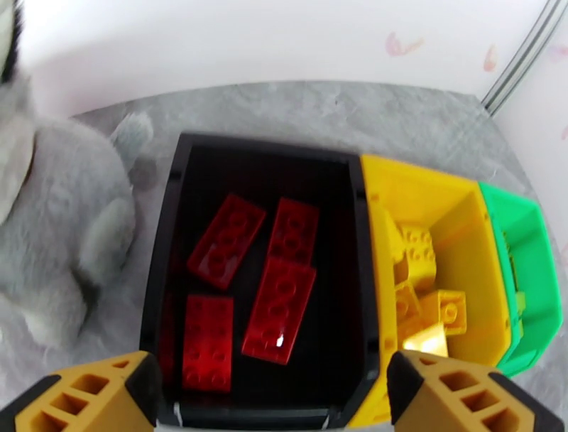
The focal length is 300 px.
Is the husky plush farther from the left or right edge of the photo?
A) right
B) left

A

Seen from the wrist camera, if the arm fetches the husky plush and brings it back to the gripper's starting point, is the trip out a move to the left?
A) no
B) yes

B

